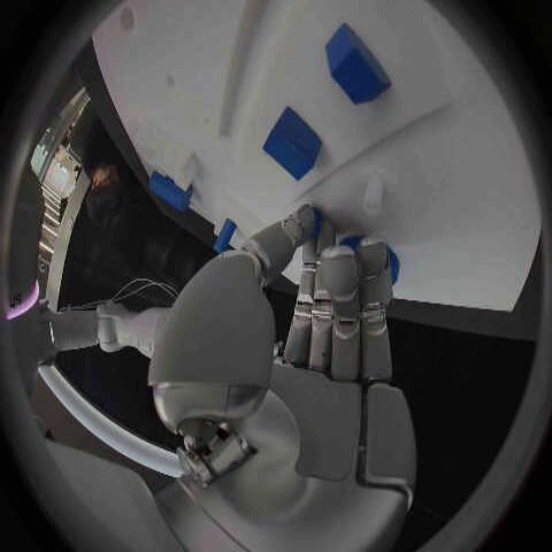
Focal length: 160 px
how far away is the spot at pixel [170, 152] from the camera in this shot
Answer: around 12 cm
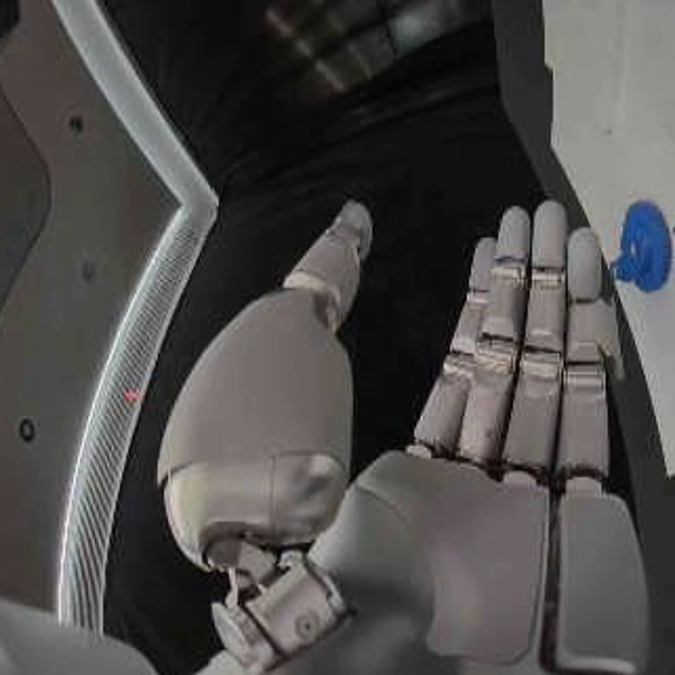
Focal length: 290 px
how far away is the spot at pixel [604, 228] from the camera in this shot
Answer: around 20 cm
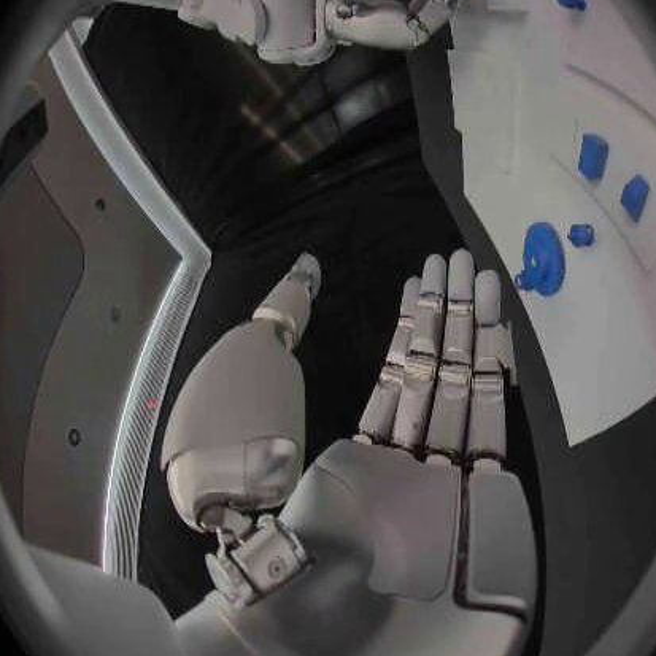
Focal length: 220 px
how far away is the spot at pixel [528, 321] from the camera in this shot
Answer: around 20 cm
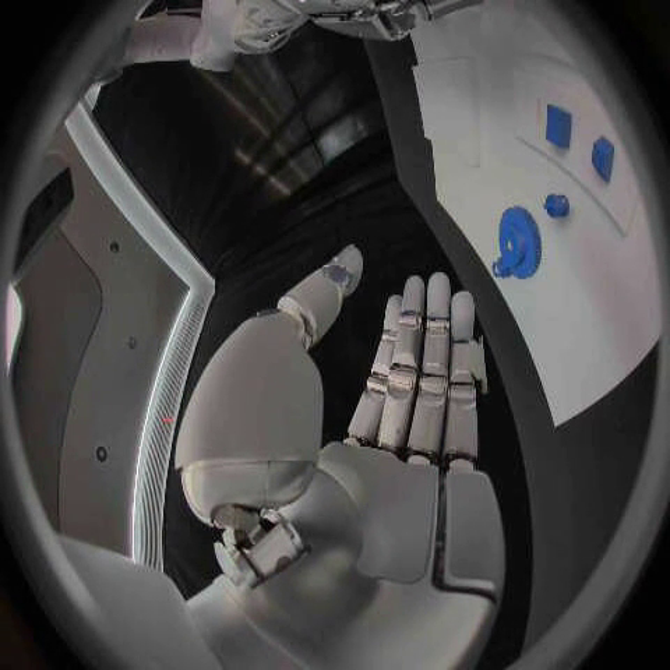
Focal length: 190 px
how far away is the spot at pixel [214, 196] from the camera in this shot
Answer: around 104 cm
